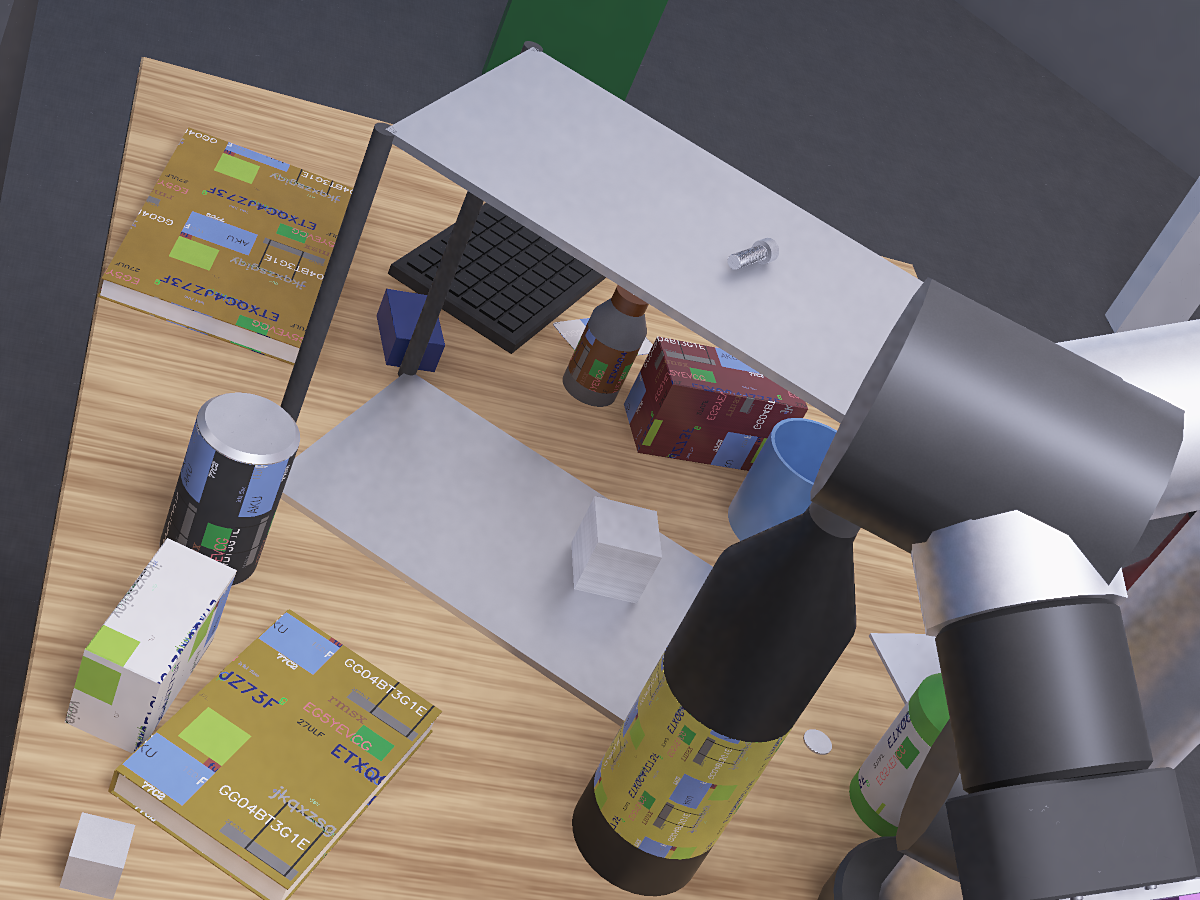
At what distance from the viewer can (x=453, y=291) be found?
1.486 meters

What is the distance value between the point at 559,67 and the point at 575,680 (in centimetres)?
42.5

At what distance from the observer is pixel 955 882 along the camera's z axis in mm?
1051

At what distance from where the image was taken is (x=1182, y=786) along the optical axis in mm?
2534

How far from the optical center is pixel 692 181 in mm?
1160

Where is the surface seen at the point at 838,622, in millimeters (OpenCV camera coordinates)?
(132, 95, 968)

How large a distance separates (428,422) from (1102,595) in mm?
756

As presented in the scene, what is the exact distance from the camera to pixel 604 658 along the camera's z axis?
4.053 feet

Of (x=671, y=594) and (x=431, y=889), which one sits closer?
(x=431, y=889)

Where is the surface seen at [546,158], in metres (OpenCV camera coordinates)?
(-0.034, -0.185, 1.111)

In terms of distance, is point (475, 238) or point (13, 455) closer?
point (475, 238)

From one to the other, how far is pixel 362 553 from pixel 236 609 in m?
0.114

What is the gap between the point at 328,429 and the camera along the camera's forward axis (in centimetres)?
132.0

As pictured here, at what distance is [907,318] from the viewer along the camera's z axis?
727 mm

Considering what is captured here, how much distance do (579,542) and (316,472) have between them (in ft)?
0.654

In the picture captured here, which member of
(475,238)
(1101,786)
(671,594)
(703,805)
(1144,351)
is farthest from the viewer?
(475,238)

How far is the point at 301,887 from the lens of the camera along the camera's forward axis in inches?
39.80
